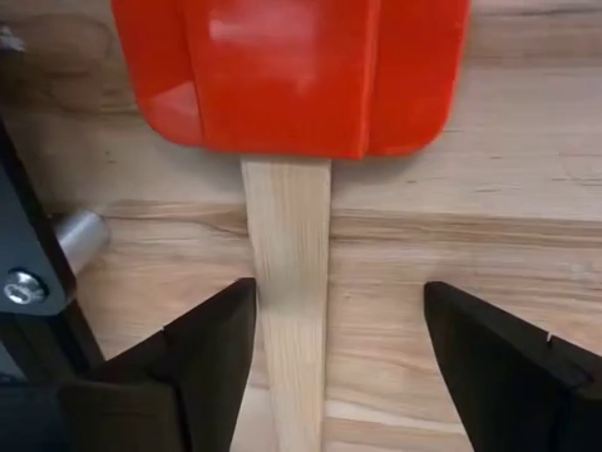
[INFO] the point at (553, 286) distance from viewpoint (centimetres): 9.2
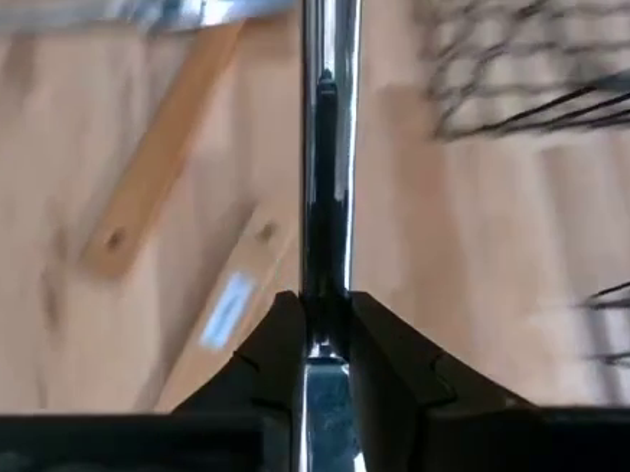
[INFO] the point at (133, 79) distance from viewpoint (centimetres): 25.0
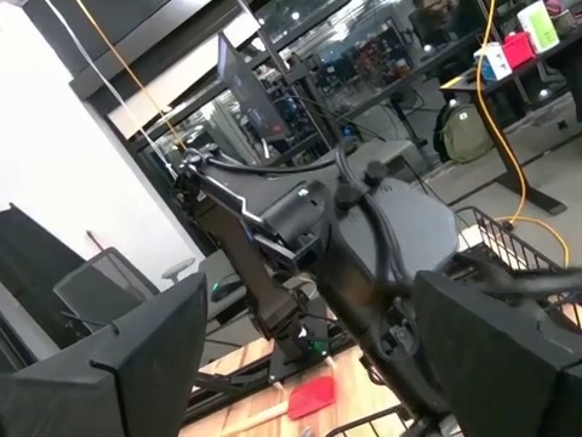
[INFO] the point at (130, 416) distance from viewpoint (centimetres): 6.1
